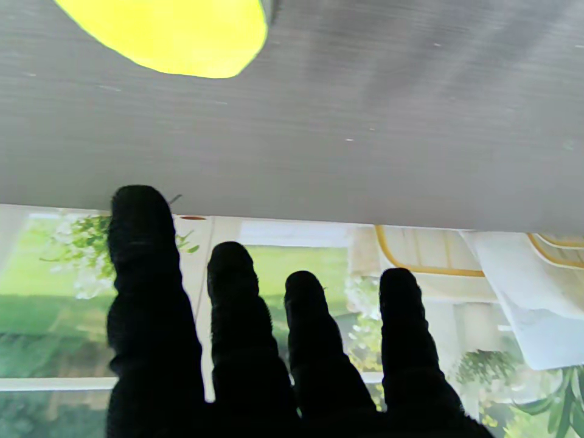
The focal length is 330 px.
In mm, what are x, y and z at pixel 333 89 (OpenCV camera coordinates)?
(28, -86, 217)

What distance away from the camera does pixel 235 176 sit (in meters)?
0.360

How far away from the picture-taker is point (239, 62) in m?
0.171

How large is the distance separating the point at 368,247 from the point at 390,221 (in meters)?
0.057

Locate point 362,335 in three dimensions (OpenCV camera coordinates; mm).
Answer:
(102, 166, 468)

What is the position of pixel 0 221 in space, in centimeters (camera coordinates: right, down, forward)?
(-41.8, 0.3, 50.4)

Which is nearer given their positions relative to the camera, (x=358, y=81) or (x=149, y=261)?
(x=149, y=261)

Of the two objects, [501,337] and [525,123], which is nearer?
[525,123]

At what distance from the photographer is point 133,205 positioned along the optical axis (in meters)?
0.095

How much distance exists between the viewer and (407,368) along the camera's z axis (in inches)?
4.68

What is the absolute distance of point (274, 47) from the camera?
0.613ft

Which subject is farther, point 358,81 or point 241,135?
point 241,135

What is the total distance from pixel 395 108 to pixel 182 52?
144mm

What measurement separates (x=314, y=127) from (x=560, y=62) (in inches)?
6.40

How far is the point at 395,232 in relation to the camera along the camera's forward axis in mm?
531

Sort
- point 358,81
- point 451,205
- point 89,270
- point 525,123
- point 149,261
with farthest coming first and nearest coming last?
point 89,270, point 451,205, point 525,123, point 358,81, point 149,261

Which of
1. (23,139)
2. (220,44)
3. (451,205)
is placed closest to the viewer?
(220,44)

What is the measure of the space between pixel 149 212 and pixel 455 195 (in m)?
0.375

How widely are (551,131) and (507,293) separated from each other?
33.8cm

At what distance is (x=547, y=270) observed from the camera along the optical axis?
0.526 metres

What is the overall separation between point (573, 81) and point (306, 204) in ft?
0.959

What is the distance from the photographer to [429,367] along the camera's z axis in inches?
4.70

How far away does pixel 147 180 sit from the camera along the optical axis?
1.238 feet
